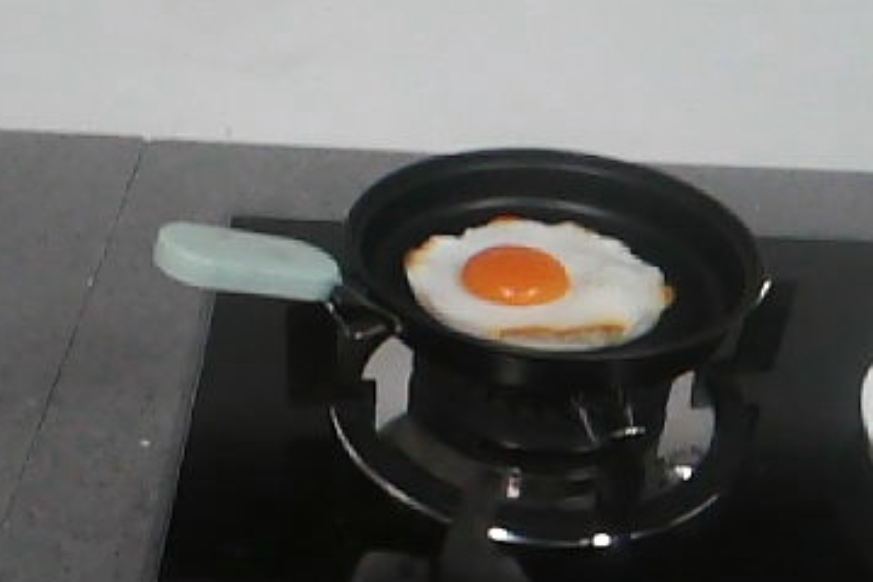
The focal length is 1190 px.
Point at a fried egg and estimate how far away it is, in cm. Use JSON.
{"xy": [539, 282], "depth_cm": 46.2}
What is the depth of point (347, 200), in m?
0.668
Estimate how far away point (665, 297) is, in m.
0.473
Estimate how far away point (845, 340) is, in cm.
58.1
